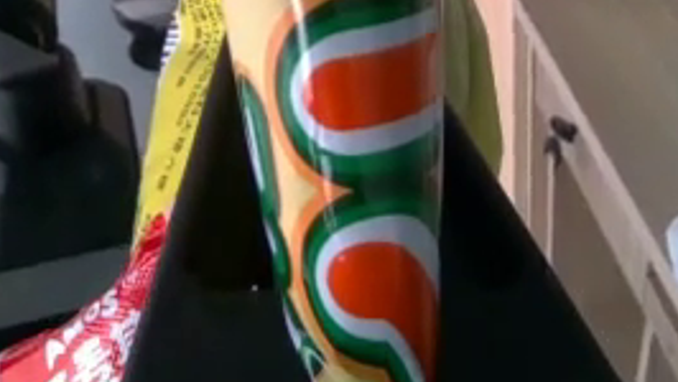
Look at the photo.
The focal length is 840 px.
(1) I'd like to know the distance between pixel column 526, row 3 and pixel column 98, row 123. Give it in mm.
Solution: 473 mm
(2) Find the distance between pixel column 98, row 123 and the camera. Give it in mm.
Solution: 702 mm
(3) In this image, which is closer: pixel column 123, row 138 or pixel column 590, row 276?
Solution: pixel column 123, row 138
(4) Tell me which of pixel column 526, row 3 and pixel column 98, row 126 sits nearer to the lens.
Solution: pixel column 98, row 126
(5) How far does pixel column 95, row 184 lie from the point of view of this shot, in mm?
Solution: 660 mm
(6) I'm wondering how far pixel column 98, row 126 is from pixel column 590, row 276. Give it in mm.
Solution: 754 mm
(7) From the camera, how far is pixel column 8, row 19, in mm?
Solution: 575 mm
